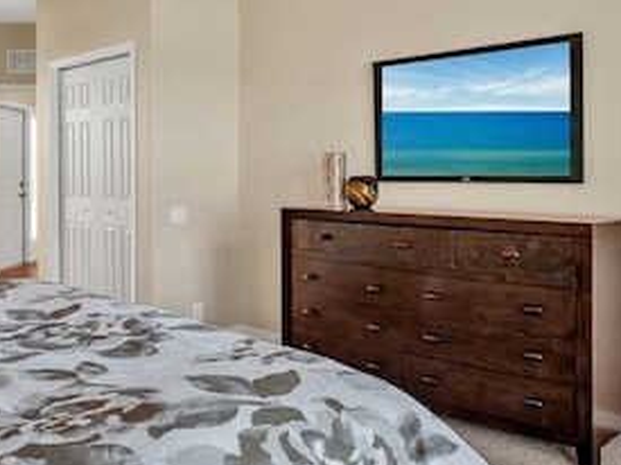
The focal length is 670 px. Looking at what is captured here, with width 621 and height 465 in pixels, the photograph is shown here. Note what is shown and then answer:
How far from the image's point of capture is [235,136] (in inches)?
185

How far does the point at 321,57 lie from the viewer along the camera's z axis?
4.11 metres

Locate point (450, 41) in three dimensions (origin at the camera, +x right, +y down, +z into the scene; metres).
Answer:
(0.74, -1.01, 3.46)

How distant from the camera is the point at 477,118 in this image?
11.0ft

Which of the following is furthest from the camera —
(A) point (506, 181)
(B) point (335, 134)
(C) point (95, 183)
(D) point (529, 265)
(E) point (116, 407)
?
(C) point (95, 183)

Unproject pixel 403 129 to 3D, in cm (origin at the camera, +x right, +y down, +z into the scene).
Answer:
(52, -58, 368)

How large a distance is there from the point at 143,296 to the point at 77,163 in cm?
131

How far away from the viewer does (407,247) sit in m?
3.08

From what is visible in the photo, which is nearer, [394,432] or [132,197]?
[394,432]

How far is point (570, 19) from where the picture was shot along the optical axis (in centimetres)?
300

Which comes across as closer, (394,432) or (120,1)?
(394,432)

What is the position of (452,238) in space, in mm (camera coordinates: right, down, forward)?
(623, 20, 2900)

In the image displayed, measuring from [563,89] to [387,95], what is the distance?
1029 mm

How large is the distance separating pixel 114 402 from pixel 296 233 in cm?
245

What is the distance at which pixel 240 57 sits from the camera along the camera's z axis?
4.66 metres

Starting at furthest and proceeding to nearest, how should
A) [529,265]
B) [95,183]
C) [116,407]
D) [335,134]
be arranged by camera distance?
[95,183] > [335,134] > [529,265] > [116,407]

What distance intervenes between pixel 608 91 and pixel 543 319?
1.08m

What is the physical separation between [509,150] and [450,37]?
0.70 m

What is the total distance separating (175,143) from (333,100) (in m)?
1.08

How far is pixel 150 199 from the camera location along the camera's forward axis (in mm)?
4310

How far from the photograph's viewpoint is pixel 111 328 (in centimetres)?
182

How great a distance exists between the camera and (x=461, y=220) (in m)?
2.85

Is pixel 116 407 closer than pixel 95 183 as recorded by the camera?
Yes
